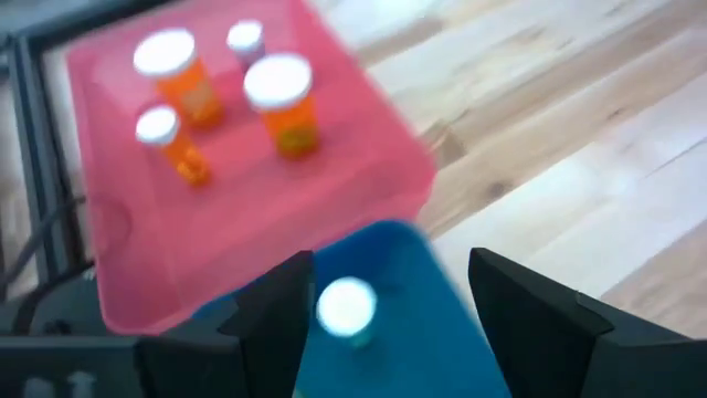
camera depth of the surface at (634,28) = 0.34 meters
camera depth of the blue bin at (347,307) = 0.17 meters
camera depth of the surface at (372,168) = 0.28 meters
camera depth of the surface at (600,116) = 0.29 meters
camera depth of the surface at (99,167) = 0.23 meters
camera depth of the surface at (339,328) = 0.16 meters
